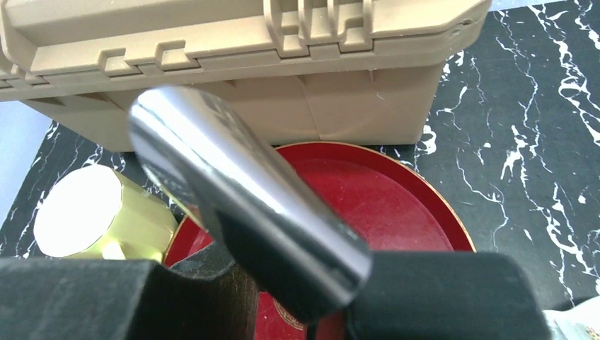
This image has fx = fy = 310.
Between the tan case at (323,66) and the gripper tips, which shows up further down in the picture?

The gripper tips

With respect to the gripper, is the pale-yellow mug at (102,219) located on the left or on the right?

Left

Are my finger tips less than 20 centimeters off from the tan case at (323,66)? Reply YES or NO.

YES

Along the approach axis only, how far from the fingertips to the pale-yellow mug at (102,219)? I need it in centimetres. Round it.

5 centimeters

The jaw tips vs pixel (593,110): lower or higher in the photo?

Lower

